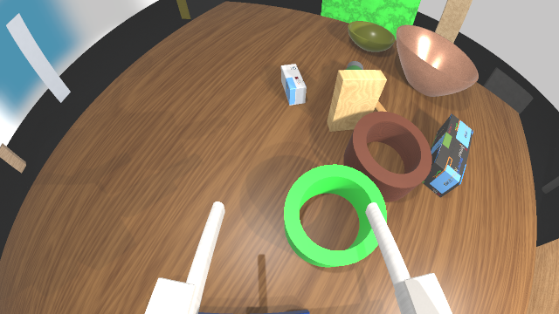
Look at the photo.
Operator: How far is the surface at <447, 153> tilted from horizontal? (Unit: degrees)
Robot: 0°
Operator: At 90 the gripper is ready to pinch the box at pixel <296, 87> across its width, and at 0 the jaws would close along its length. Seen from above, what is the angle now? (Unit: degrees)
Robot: 77°
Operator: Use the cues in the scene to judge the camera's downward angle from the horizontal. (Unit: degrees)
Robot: 60°
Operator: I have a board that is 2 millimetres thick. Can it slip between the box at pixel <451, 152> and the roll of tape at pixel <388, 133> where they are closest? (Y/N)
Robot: Y
